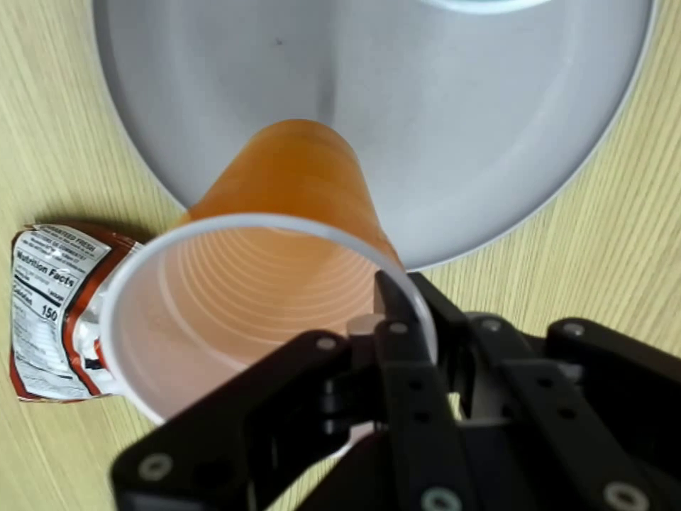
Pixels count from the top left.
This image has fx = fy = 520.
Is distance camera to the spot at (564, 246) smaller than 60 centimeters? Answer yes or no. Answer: Yes.
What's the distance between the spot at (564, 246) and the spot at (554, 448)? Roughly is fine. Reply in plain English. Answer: Just about 27 centimeters.
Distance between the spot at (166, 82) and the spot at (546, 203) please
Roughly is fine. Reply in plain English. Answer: Close to 22 centimeters.
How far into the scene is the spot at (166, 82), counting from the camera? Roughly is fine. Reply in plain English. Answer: Roughly 27 centimeters from the viewpoint.
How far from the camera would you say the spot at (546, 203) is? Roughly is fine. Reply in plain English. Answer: The spot at (546, 203) sits about 30 centimeters away.
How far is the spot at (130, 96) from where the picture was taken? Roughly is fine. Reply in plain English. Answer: Looks like 27 centimeters.
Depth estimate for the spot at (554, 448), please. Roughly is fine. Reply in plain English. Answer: Its depth is about 8 centimeters.
